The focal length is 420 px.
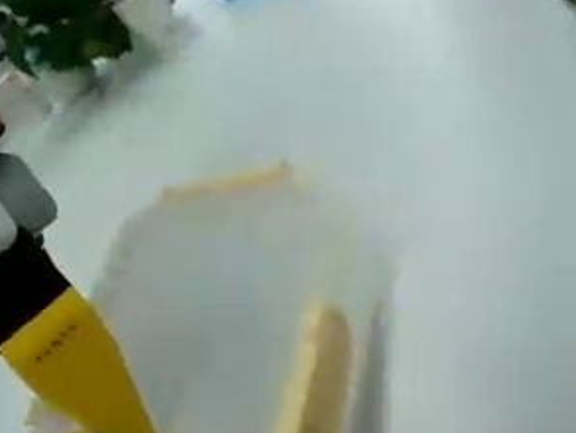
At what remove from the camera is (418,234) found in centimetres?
19.3

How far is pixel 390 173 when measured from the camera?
0.225 meters

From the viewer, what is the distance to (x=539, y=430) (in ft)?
0.375

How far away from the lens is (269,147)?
0.295 meters

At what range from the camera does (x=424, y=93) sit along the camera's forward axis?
0.254 metres

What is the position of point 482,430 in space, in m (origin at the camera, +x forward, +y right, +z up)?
(0.125, 0.075, -0.074)

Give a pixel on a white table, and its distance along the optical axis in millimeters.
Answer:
[492, 167], 195 millimeters

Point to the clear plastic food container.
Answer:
(230, 345)

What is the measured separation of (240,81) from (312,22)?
0.340 ft

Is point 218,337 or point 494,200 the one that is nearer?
point 494,200

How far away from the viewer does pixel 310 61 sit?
0.349m

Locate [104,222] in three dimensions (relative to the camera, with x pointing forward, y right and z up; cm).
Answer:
(34.5, -16.2, -0.4)

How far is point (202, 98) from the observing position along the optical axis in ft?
1.338

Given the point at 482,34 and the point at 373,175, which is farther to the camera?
the point at 482,34

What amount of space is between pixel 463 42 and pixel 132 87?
0.473 meters

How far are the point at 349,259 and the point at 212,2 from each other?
0.649 metres

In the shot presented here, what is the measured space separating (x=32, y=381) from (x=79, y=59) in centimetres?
65.4

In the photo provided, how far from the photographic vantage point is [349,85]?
299 mm

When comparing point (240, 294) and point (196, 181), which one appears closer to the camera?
point (240, 294)

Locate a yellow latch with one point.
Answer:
(230, 185)
